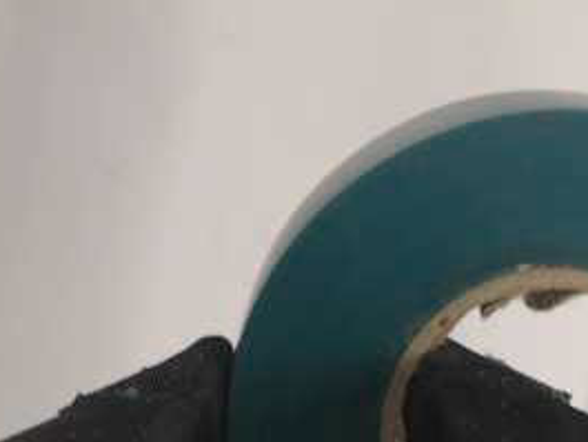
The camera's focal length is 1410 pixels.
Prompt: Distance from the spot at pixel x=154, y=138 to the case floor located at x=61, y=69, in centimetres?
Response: 2.4

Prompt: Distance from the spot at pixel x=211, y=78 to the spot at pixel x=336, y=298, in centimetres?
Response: 16.3

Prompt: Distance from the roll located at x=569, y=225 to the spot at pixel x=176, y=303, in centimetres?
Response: 17.0

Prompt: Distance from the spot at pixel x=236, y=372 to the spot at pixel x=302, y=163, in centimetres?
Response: 15.6

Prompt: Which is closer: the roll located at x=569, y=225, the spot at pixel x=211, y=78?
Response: roll located at x=569, y=225

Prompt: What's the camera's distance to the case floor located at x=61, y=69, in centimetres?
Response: 30.2

